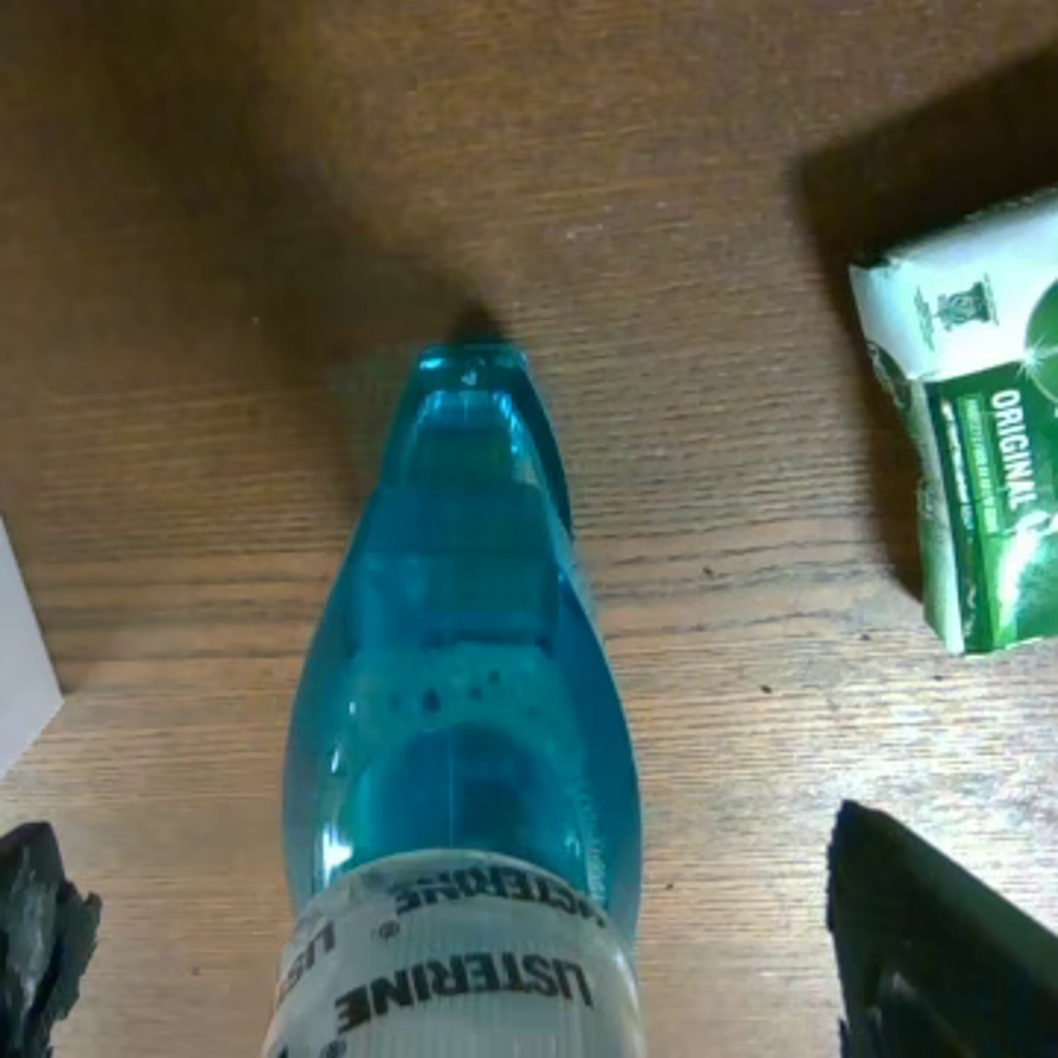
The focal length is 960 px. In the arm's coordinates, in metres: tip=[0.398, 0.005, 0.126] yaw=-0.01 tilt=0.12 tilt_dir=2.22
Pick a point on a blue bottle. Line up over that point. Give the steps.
Blue bottle: pixel (459, 750)
Going straight down, the gripper lands at: (456, 486)
Error right in the image ≈ 0.005 m
Error up in the image ≈ 0.012 m (measured in the arm's xy plane; from this camera angle, the point appears below the landing spot)
Image right, in the arm's axes = (cos(yaw), sin(yaw)) = (cos(-0.01), sin(-0.01)) = (1.000, -0.010)
Image up, in the arm's axes = (-sin(yaw), cos(yaw)) = (0.010, 1.000)
Move = error right * image right + error up * image up = 0.005 * (1.000, -0.010) + 0.012 * (0.010, 1.000) = (0.005, 0.012) m
Goal = tip + move = (0.398, 0.005) + (0.005, 0.012) = (0.403, 0.017) m
Distance to move = sqrt(0.005^2 + 0.012^2) = 0.013 m
Lined up to begin with (within 0.02 m)? 0.013 < 0.02, so yes
